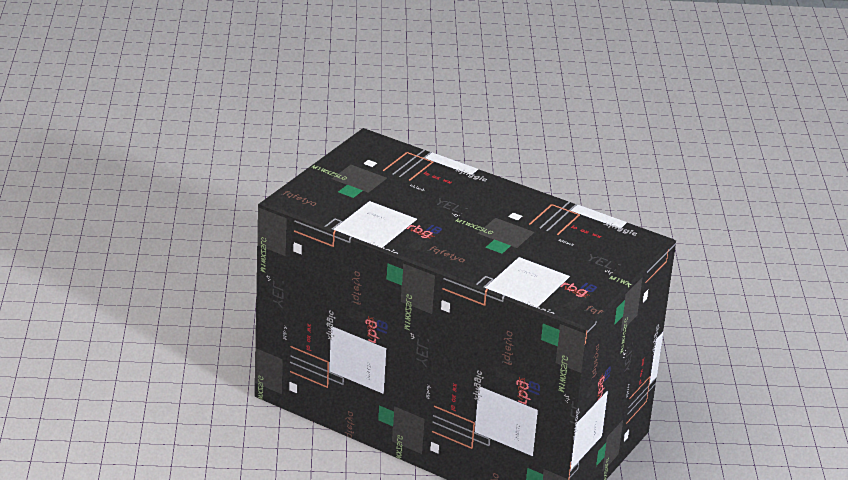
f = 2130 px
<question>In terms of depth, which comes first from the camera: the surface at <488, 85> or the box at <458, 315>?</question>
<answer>box at <458, 315></answer>
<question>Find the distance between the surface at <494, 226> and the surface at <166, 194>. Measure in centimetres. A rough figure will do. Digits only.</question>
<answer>21</answer>
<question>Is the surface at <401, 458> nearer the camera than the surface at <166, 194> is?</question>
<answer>Yes.</answer>
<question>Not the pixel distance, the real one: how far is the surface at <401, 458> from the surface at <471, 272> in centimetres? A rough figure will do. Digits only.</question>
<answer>8</answer>
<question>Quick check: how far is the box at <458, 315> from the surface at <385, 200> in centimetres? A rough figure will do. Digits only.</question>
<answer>5</answer>
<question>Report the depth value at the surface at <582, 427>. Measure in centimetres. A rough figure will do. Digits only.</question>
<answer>69</answer>
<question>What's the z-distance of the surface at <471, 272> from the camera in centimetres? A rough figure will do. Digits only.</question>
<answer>69</answer>
